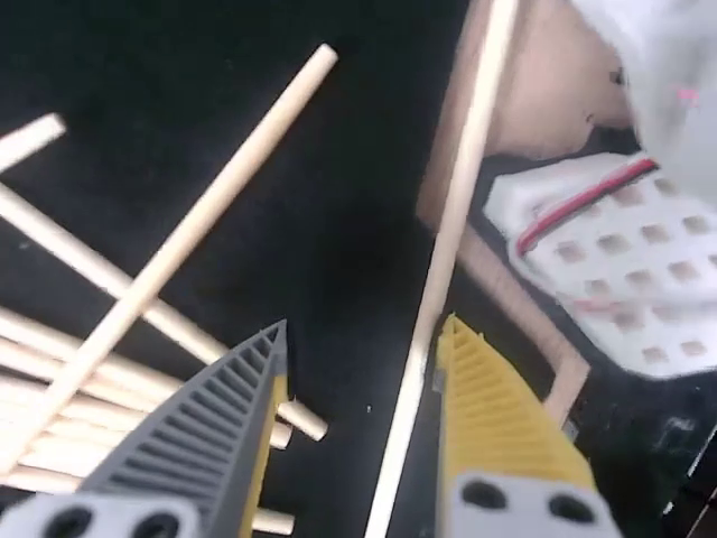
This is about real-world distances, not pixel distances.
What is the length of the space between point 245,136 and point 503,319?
83 millimetres

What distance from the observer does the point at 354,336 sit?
0.139 meters

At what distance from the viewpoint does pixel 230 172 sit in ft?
0.409

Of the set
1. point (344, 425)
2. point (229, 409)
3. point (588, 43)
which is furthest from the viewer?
point (344, 425)

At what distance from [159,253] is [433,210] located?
0.070 metres

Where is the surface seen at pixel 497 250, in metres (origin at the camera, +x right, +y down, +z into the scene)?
(0.039, -0.003, 0.132)

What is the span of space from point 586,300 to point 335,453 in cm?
8.0

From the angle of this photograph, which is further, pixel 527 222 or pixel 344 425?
pixel 344 425

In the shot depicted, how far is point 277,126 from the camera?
0.403 ft

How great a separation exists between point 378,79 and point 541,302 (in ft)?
0.236

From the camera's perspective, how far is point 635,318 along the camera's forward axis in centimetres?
12.0

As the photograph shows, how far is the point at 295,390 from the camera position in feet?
0.468

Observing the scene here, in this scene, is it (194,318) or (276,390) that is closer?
(276,390)

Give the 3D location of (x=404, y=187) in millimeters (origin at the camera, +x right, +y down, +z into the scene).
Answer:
(15, -19, 128)

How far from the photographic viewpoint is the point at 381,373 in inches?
5.55

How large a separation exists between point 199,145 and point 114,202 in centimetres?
2.7

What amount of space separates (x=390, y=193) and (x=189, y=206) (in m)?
0.051

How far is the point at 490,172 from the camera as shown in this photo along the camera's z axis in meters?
0.126

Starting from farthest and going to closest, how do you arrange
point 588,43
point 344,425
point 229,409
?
point 344,425 → point 588,43 → point 229,409

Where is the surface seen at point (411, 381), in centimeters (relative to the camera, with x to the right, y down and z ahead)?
(1.8, 3.3, 14.1)

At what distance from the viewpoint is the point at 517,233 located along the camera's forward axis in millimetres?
119

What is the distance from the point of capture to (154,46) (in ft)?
0.404

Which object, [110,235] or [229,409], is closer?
[229,409]
